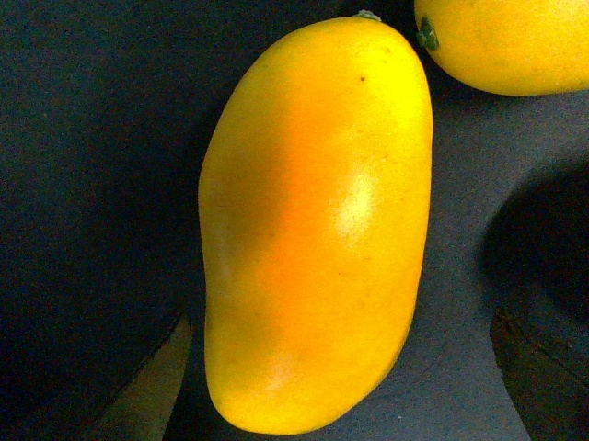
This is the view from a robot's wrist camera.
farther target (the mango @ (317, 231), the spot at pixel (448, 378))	spot at pixel (448, 378)
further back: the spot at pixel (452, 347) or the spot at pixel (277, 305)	spot at pixel (452, 347)
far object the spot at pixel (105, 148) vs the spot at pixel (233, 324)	spot at pixel (105, 148)
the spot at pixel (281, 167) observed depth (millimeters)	77
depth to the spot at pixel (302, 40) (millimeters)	81
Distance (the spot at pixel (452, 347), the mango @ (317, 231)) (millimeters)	82
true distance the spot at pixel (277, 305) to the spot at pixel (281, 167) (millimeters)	30
